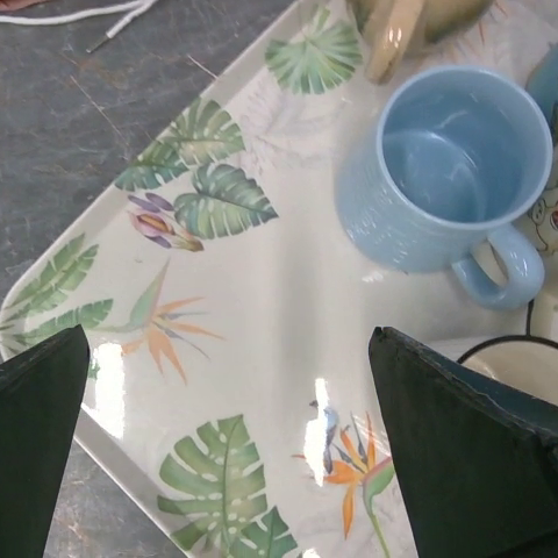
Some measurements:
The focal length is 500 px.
Of the rounded beige mug located at <530, 363> and the light blue cup located at <445, 171>, the one the claw is nearest to is the rounded beige mug.
To be in line with the tray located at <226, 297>, the fingertips should slide 0.003 meters to the left.
Only counting the approach direction, the tray is forward of the fingertip plane by 0.121 meters.
